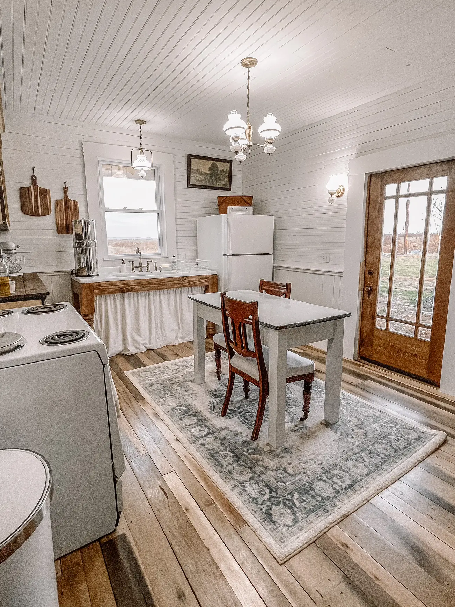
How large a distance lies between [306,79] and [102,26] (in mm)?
1666

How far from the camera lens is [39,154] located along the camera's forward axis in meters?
3.55

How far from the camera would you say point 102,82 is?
2762 millimetres

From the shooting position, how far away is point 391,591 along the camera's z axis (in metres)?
1.32

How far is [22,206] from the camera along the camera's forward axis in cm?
354

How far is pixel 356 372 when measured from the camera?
3.35 m

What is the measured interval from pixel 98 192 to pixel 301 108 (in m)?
2.59

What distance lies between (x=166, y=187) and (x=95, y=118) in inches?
46.1

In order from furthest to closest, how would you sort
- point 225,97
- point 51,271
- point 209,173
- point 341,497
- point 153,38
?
point 209,173, point 51,271, point 225,97, point 153,38, point 341,497

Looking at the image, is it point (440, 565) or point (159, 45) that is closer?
point (440, 565)

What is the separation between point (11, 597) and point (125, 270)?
3.54 meters

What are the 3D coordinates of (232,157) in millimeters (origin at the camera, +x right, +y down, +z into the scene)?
(69, -2286, 4921)

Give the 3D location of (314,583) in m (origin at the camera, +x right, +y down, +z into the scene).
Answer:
(0.34, 1.11, 1.34)

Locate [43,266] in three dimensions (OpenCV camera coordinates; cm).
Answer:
(-222, -45, 377)

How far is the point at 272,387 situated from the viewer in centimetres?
204

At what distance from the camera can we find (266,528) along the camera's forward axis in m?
1.57

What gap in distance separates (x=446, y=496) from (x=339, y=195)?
2892mm

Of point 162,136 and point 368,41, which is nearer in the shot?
point 368,41

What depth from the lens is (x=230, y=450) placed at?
2.11 m

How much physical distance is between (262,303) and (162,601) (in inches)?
72.8

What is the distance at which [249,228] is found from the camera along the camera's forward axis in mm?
4206

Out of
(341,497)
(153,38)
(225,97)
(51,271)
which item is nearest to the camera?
(341,497)

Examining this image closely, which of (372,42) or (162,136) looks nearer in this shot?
(372,42)
